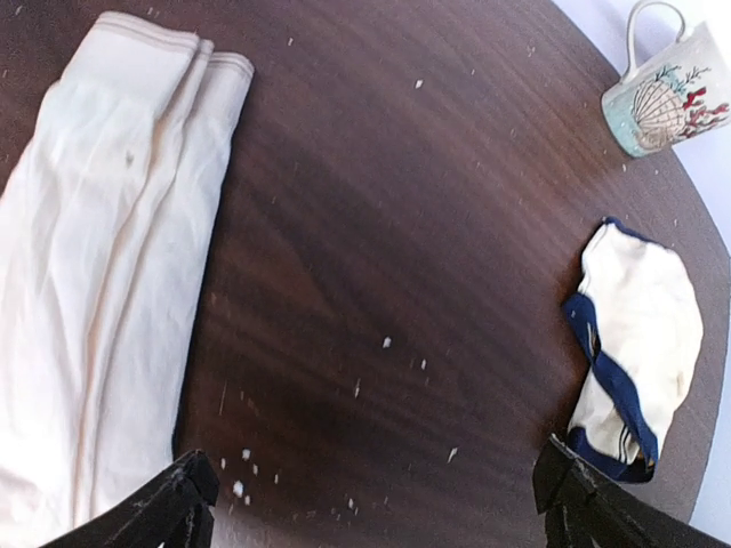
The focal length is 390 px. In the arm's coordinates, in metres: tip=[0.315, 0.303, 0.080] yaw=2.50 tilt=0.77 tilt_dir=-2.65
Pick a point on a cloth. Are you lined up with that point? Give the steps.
Cloth: at (633, 314)
Where the gripper would land if lowered straight down: (317, 440)
Offset right in the picture ≈ 0.218 m
Offset up in the picture ≈ 0.056 m
Picture right, in the arm's axes = (cos(yaw), sin(yaw)) = (cos(2.50), sin(2.50)) = (-0.801, 0.598)
Picture up, in the arm's axes = (-sin(yaw), cos(yaw)) = (-0.598, -0.801)
Move = offset right × picture right + offset up × picture up = 0.218 × (-0.801, 0.598) + 0.056 × (-0.598, -0.801) = (-0.208, 0.086) m
Target = tip + move = (0.315, 0.303) + (-0.208, 0.086) = (0.107, 0.389) m
Length of the move = √((-0.208)² + 0.086²) = 0.225 m
Lined up (within 0.02 m)? 0.225 ≥ 0.02, so no
